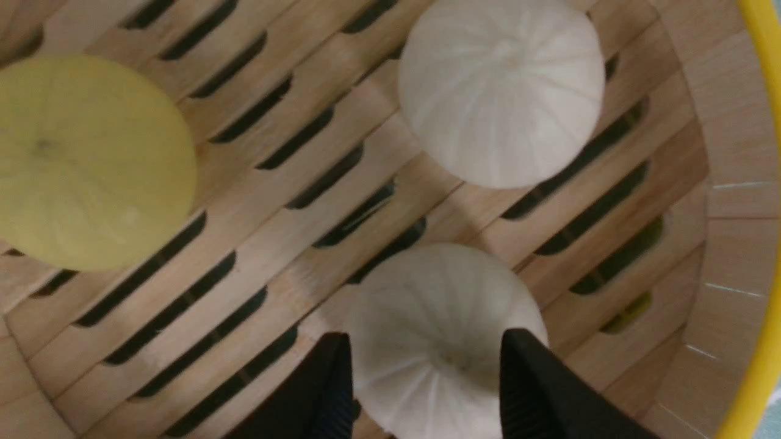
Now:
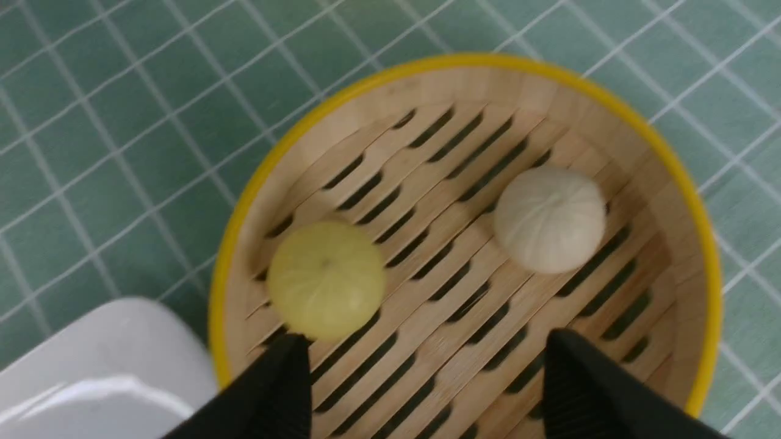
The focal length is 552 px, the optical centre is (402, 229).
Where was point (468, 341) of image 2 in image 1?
[353, 277]
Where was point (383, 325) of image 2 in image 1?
[211, 241]
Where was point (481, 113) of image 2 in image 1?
out of view
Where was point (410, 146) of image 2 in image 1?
out of view
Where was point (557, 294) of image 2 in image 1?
[507, 213]
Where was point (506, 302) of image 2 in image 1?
[419, 221]
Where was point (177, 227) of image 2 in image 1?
out of view
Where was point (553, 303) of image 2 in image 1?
[498, 228]
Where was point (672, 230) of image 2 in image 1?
[724, 129]
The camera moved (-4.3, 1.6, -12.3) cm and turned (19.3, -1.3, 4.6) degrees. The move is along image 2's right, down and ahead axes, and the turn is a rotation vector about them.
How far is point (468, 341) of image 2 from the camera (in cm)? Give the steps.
Match in image 1: (353, 277)
Lens distortion: small
Corrected for the turn = (353, 277) rotated by (-19.3, 1.3, -4.6) degrees = (374, 481)
Shift in y = 481 - 341 = 140 px
Pixels from centre = 481 - 229 = 252 px
Depth = (focal length × move down - pixels from centre × move ahead) / shift = (552 × 1.6 - 252 × (-12.3)) / 140 = (883.2 - (-3099.6)) / 140 = 3982.8 / 140 = 28.4 cm
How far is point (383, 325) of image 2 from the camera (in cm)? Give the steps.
Match in image 1: (211, 241)
Lens distortion: small
Corrected for the turn = (211, 241) rotated by (-19.3, 1.3, -4.6) degrees = (221, 451)
Shift in x = 221 - 383 = -162 px
Pixels from centre = 221 - 402 = -181 px
Depth = (focal length × move right - pixels from centre × move ahead) / shift = (552 × (-4.3) - (-181) × (-12.3)) / (-162) = (-2373.6 - 2226.3) / (-162) = -4599.9 / (-162) = 28.4 cm
